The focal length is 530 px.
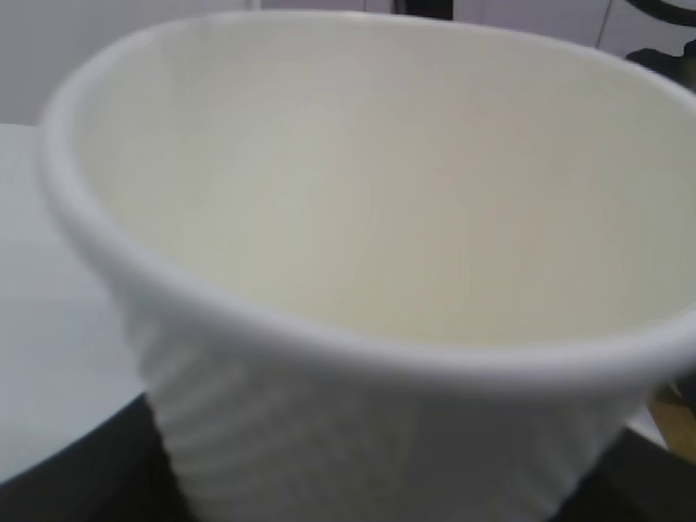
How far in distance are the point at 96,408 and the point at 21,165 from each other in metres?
0.300

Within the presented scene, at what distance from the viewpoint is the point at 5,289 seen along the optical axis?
33.5cm

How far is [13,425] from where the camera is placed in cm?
25.5

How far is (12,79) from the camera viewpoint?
0.643m

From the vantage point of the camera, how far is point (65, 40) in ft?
2.121

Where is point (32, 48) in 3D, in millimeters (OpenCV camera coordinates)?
(-373, -230, 638)

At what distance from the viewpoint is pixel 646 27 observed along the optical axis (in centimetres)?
99.0

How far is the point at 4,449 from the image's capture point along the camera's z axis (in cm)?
24.4

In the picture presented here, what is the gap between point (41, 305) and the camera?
32.7 cm

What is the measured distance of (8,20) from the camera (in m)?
0.623

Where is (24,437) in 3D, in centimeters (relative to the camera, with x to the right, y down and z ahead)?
(-15.0, 9.0, 25.1)

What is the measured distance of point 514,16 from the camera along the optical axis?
99.0 centimetres

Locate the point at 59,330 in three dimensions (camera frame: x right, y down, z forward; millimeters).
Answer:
(-166, 50, 311)
